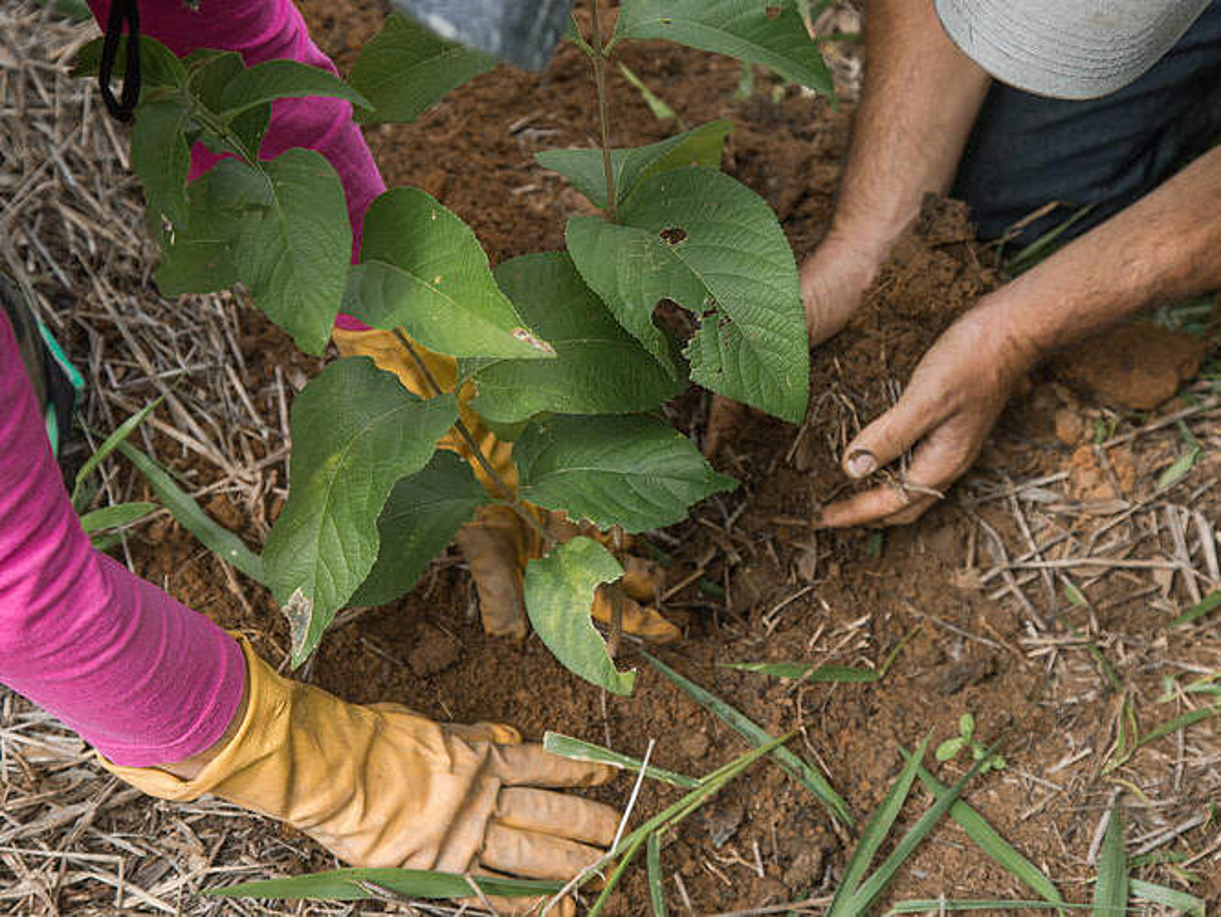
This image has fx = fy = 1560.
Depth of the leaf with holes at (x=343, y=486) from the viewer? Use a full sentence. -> The leaf with holes at (x=343, y=486) is at a depth of 23.6 in.
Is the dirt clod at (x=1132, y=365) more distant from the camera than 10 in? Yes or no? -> Yes.
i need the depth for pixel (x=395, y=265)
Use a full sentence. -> From the viewpoint of this photo, pixel (x=395, y=265) is 23.2 in away.
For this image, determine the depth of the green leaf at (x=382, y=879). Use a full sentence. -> Along the camera's viewing axis, the green leaf at (x=382, y=879) is 26.9 in out.
